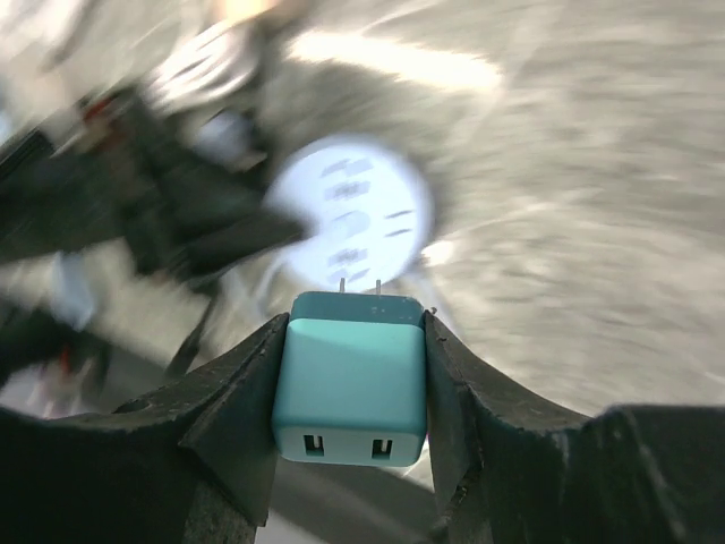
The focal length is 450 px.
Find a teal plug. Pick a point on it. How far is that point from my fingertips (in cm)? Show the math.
Where the fingertips would meet: pixel (355, 325), depth ≈ 14.9 cm
Teal plug: pixel (352, 391), depth ≈ 11.6 cm
Forward = object depth − fingertip depth = 11.6 − 14.9 = -3.3 cm
Right of the fingertips ≈ 0.1 cm
Down from the fingertips ≈ 1.3 cm
Straight-line distance = √(forward² + right² + down²) = √((-3.3)² + 0.1² + 1.3²) = 3.5 cm
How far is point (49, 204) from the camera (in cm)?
22.0
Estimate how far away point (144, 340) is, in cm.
47.4
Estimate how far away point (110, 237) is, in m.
0.23
